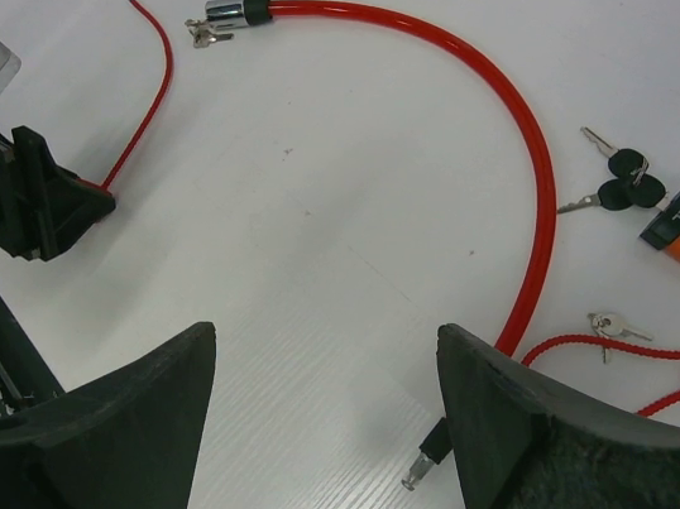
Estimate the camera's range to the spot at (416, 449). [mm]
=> 319 mm
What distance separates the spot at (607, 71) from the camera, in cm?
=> 38.4 cm
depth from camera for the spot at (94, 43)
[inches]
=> 20.1 in
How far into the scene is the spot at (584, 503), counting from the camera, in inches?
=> 2.5 in
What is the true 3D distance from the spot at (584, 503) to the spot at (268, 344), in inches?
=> 12.3 in
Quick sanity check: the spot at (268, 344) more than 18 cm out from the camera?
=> Yes
